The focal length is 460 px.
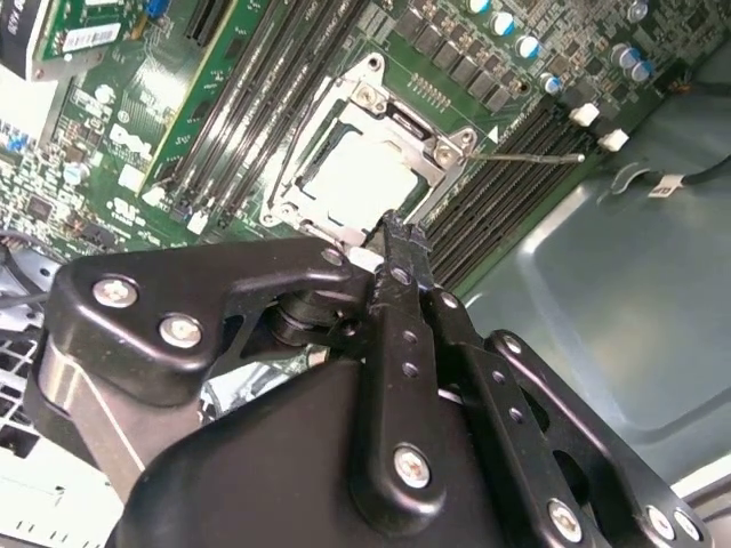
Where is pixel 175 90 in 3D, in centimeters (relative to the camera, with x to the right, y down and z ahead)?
(-8.6, -8.3, 20.6)

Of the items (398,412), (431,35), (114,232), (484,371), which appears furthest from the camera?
(114,232)

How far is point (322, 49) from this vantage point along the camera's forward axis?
195mm

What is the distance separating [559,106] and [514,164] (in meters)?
0.04

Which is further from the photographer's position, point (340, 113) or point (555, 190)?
point (555, 190)

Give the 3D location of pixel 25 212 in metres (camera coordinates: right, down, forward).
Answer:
(-0.180, -0.032, 0.239)

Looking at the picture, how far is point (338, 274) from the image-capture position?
0.358 ft

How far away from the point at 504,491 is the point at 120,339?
0.06 m

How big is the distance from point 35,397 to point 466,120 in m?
0.20

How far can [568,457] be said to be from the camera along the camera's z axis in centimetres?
9.8

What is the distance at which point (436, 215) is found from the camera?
24.1 cm

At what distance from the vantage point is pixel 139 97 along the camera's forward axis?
0.681ft

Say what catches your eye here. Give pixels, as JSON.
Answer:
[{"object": "thin wire locking lever", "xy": [531, 158]}]

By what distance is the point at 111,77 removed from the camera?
0.20 metres

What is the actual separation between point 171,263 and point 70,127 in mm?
181

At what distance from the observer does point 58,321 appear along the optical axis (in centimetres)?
6.5

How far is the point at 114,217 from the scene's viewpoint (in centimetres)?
24.1

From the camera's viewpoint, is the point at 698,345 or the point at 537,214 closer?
the point at 698,345
